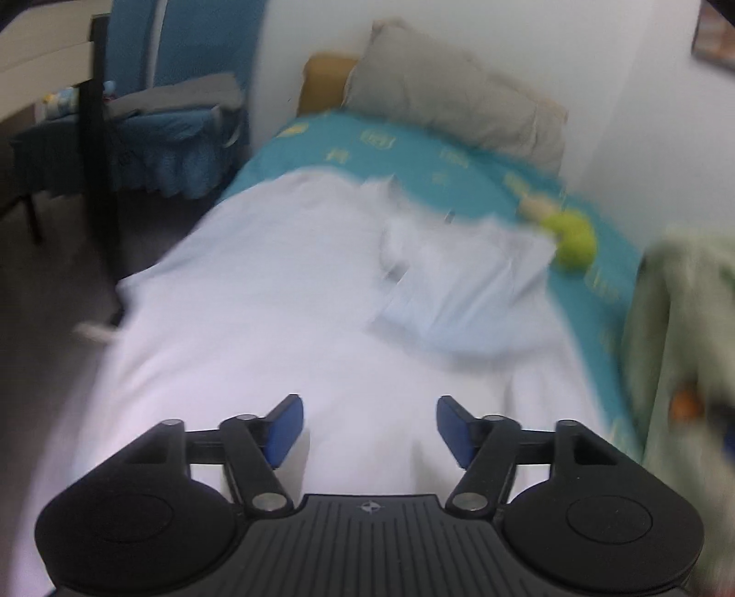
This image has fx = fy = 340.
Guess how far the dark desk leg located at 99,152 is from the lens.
420 mm
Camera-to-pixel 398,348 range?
262 mm
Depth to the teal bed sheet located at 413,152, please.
698 mm
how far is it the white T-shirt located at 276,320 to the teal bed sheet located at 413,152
603 mm
